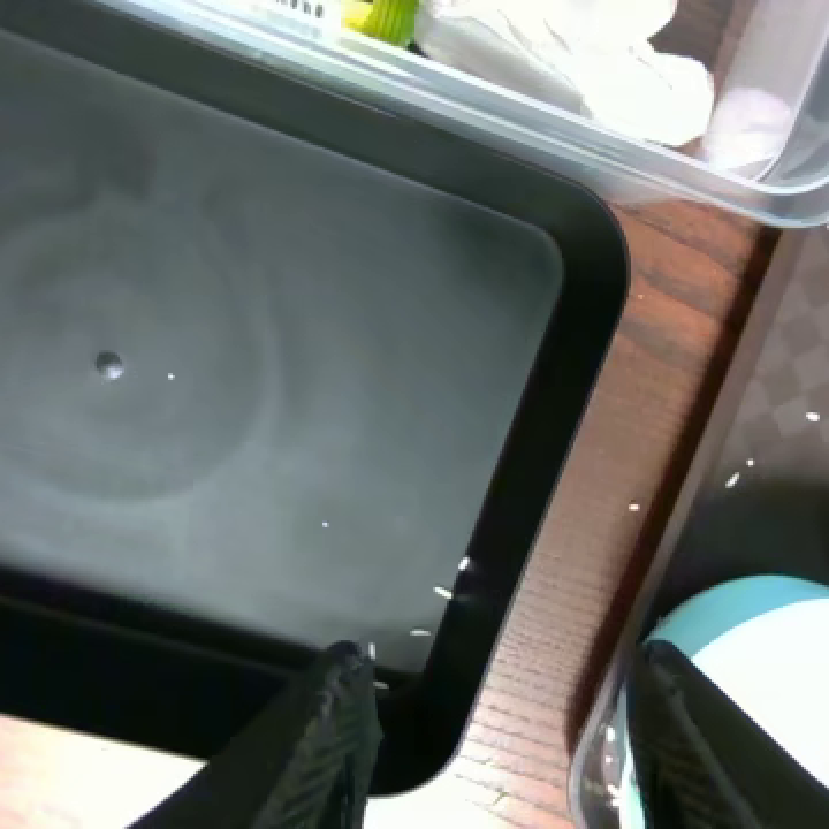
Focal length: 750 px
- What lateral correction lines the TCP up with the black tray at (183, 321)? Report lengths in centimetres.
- 9.5 cm to the left.
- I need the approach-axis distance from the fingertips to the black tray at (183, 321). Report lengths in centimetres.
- Approximately 14.7 cm.
